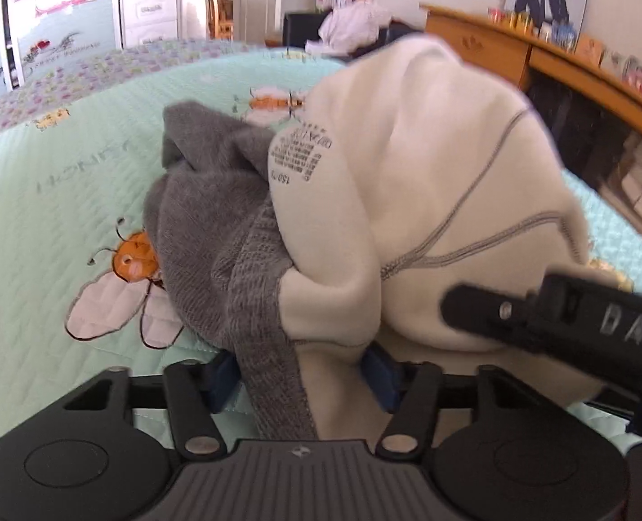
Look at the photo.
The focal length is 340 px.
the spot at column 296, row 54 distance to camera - 712 mm
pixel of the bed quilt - column 81, row 177
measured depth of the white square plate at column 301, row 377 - Not in this picture
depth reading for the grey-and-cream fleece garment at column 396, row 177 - 146 mm
